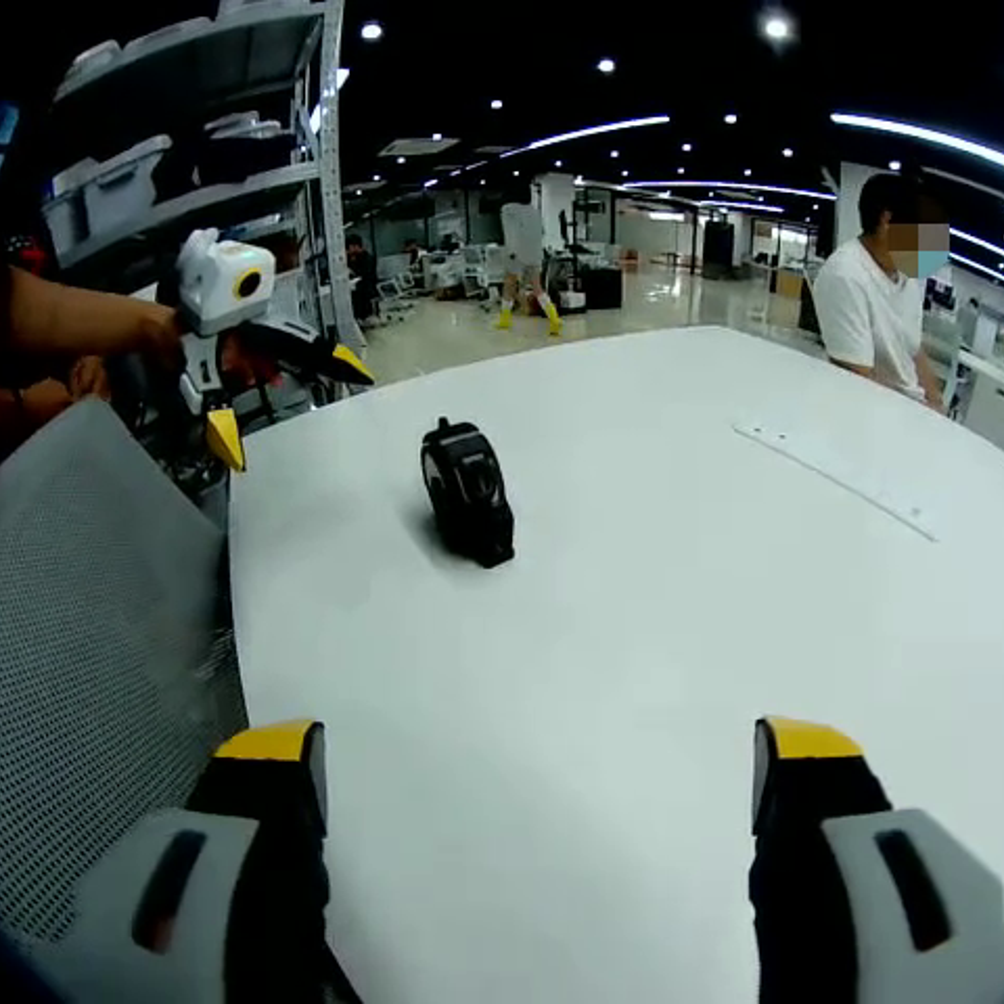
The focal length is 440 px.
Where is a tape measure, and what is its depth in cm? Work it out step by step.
Pixel: (467, 492)
Endpoints: (447, 417), (486, 565)
Size in pixels = √((486 − 447)² + (565 − 417)²) = 153 px
Actual size ≈ 11.9 cm
Distance from the camera = focal length × actual size / size in pixels = 440 × 11.9 / 153 = 34.2 cm
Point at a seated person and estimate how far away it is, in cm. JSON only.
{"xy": [879, 283], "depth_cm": 74.2}
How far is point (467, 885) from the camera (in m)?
0.149
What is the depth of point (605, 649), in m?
0.265
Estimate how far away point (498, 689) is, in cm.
24.3
